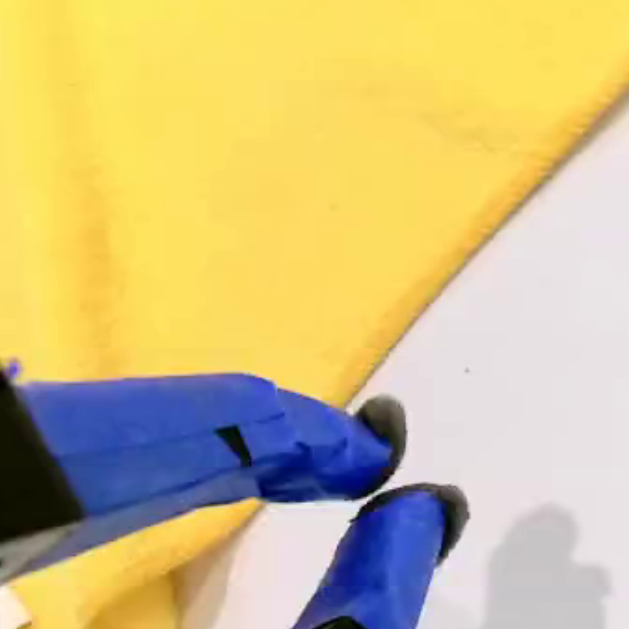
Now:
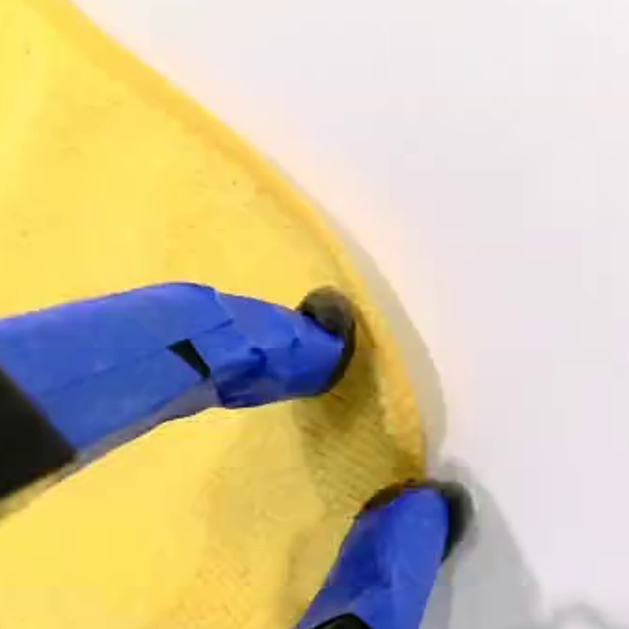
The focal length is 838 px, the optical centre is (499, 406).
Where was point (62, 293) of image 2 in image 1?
out of view
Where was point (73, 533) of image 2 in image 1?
[414, 3]
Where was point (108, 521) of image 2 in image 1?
out of view
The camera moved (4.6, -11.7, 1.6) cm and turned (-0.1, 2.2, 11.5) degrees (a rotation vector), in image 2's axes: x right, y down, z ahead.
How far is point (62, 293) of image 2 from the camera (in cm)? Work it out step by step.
Same point in image 1: out of view, so can't triangulate
Depth by eye ≈ 18.5 cm
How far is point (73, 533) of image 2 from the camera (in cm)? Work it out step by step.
Same point in image 1: (414, 3)
Lens distortion: small
Without the rotation = (414, 3) rotated by (0.1, -2.2, -11.5) degrees = (302, 27)
Shift in y = 27 - 533 = -506 px
Pixels from centre = 27 - 406 = -379 px
Depth = (focal length × move down - pixels from centre × move ahead) / shift = (838 × (-11.7) - (-379) × 1.6) / (-506) = (-9804.6 - (-606.4)) / (-506) = -9198.2 / (-506) = 18.2 cm
